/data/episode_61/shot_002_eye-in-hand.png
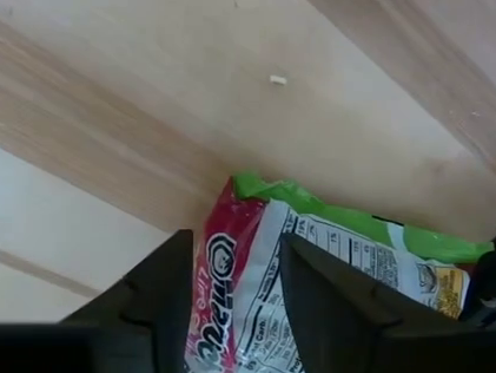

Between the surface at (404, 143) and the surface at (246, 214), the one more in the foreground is the surface at (246, 214).
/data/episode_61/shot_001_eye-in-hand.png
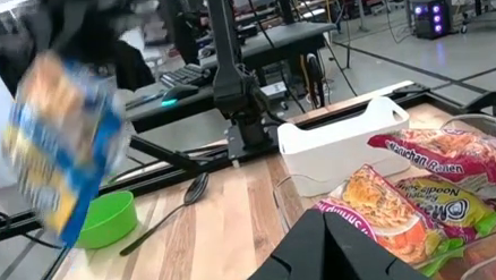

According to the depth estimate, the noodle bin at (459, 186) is 282 millimeters from the camera.
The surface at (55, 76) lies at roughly 312 millimeters from the camera.
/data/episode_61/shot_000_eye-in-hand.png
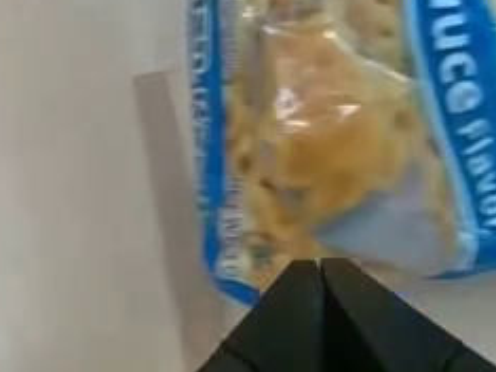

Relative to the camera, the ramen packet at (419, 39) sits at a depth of 133 millimeters.
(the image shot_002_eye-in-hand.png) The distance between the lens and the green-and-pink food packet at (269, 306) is 120 millimeters.
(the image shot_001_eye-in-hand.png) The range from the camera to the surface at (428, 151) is 300 millimeters.
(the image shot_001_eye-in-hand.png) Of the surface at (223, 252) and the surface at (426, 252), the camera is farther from the surface at (223, 252).
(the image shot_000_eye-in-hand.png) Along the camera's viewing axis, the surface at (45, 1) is 178 millimeters out.
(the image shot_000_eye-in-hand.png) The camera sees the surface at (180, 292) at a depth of 169 millimeters.
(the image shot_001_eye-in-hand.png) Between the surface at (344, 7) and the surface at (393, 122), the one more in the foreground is the surface at (393, 122).
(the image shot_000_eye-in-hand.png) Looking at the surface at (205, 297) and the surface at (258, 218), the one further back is the surface at (205, 297).
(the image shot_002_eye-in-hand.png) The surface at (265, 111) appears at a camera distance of 126 millimeters.
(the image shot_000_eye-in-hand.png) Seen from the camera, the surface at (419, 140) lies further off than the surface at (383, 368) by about 66 millimeters.
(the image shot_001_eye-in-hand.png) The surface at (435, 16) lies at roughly 4640 millimeters from the camera.
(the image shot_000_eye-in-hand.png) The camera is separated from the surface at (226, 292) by 155 millimeters.
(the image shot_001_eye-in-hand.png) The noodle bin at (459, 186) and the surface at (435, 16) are 5184 millimeters apart.
